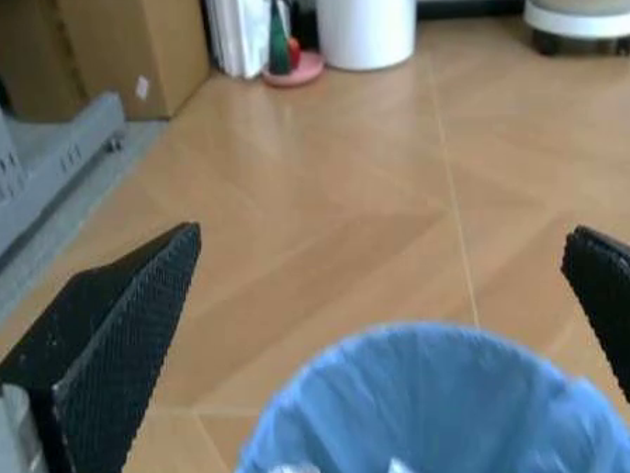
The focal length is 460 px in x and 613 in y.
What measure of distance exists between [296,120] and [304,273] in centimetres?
57.2

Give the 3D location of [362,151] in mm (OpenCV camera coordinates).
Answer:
(121, -160, 1138)

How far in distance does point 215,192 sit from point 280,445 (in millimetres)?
794

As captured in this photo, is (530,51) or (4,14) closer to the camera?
(4,14)

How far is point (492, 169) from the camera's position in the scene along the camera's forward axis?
39.72 inches

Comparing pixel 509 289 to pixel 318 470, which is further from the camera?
pixel 509 289

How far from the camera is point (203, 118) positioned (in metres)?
1.399

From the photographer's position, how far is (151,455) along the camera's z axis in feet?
2.002

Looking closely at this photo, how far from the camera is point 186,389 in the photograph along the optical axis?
679 mm

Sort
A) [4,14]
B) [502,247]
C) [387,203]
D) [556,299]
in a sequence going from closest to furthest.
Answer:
[556,299] → [502,247] → [387,203] → [4,14]

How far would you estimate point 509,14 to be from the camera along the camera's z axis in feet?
6.125

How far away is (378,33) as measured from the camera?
1.488 metres

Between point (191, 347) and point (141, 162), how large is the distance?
62.6cm

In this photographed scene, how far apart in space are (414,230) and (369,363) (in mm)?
559

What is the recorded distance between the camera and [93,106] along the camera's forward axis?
1220mm

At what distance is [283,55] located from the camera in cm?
151.2

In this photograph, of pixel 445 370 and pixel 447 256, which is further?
pixel 447 256

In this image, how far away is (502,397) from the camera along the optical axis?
0.316m

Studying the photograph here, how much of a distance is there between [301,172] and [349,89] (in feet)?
1.489

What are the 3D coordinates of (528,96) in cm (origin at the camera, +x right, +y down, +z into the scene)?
(61.8, -30.3, 127.3)

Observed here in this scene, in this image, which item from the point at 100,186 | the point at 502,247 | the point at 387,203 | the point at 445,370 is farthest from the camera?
the point at 100,186

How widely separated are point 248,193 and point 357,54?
0.675 m

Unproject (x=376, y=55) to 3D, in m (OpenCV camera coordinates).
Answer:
(0.209, -0.455, 1.519)
